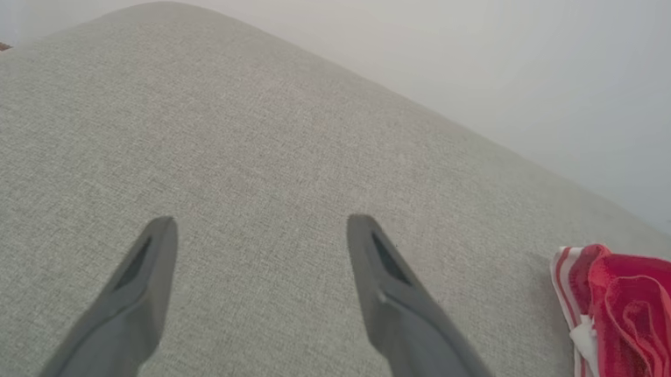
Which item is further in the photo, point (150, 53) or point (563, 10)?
point (563, 10)

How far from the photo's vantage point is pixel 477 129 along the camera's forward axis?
2.567ft

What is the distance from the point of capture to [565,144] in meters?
0.772

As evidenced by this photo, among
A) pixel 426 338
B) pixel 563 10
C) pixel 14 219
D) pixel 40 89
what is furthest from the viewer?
pixel 563 10

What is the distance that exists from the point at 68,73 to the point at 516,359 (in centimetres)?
38.1

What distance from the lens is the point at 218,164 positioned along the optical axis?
29.5 centimetres

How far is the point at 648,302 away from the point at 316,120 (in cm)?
26.3

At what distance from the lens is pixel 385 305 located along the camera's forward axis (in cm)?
8.0

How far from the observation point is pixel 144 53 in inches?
14.85

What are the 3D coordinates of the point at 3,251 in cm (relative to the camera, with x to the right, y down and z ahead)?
(-16.9, 3.3, 19.6)

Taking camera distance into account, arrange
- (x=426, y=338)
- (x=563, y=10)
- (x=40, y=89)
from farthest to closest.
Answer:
(x=563, y=10)
(x=40, y=89)
(x=426, y=338)

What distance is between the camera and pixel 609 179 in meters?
0.793

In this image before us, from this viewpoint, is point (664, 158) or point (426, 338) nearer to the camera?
point (426, 338)

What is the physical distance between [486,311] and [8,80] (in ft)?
1.244

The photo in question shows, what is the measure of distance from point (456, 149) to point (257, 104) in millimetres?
212

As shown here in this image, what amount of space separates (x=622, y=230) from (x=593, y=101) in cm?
32.7

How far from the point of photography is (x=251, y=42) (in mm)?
484

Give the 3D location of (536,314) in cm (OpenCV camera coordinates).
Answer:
(13.6, 8.6, 31.3)

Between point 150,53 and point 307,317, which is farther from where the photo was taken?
point 150,53

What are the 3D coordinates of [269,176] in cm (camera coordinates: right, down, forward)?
(-4.7, -0.9, 30.6)

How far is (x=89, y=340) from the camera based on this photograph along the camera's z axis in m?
0.066

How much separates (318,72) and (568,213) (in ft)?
0.955

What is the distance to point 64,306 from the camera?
0.193 m
